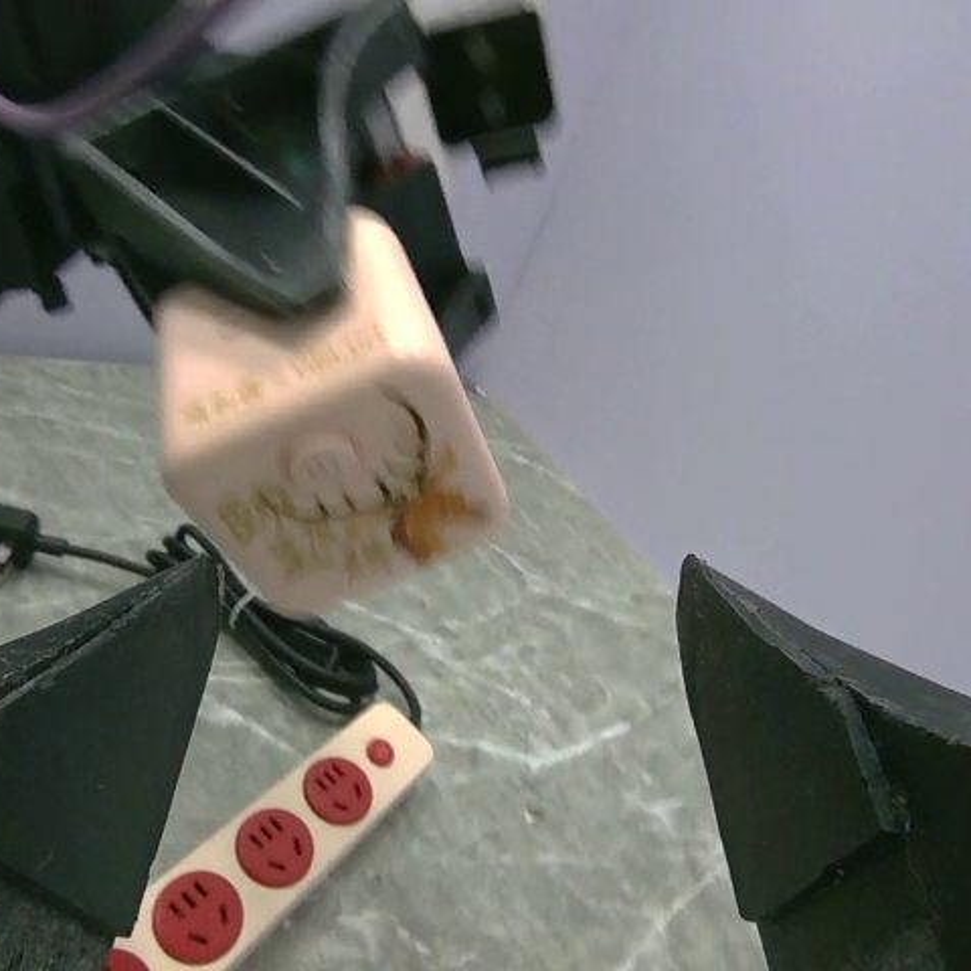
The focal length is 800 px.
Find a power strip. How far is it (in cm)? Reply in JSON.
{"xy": [223, 899], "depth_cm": 33.4}
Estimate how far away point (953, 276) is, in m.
0.56
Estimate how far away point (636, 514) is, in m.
0.79
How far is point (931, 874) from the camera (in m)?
0.07
